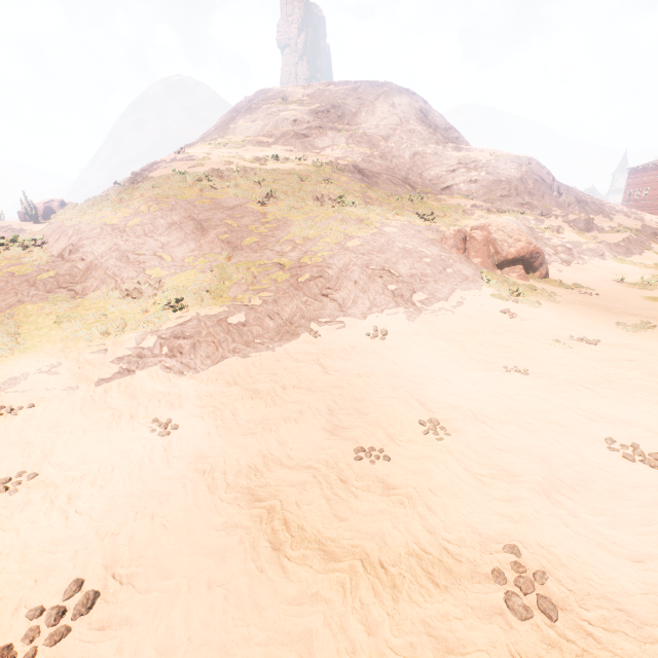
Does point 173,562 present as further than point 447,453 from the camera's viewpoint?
No

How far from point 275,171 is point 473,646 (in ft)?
75.5

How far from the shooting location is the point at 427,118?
44.2 metres

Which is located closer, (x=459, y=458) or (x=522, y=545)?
(x=522, y=545)

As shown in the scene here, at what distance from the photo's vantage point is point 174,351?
871 centimetres

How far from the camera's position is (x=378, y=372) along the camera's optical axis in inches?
336

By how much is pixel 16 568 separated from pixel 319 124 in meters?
42.8

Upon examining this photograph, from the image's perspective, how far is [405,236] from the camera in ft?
50.9

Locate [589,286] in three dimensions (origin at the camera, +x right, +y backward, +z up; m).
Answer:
(13.02, -16.44, 2.13)

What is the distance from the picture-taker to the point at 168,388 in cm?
779

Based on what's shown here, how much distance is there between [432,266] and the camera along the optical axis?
14148 millimetres

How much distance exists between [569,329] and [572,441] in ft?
22.9

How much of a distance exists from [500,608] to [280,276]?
34.0ft

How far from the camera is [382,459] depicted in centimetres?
553

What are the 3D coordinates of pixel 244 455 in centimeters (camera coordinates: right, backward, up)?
(-146, -565, -218)

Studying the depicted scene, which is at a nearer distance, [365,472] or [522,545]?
[522,545]

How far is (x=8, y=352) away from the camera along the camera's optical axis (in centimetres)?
796

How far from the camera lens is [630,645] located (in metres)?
3.05

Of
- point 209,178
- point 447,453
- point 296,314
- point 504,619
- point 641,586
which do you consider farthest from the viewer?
point 209,178

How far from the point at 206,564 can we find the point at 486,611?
3.12 meters

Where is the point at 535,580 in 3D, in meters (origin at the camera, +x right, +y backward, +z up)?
(2.27, -3.63, -2.77)

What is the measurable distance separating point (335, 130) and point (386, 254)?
3129 centimetres

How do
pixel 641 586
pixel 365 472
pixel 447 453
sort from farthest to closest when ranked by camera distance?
pixel 447 453
pixel 365 472
pixel 641 586
